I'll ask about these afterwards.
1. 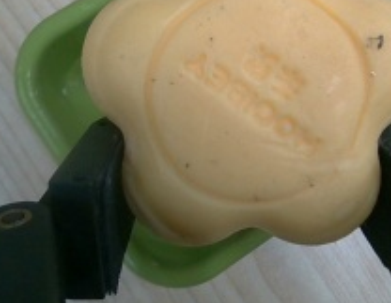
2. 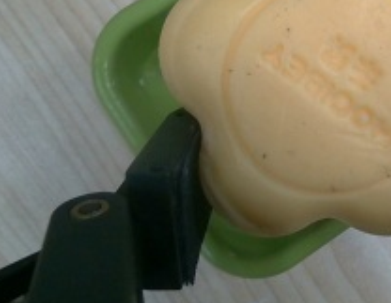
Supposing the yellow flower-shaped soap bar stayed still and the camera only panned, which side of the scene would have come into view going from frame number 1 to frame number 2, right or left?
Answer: left
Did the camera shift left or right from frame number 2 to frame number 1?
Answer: right
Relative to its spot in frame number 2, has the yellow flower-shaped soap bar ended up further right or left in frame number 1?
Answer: left
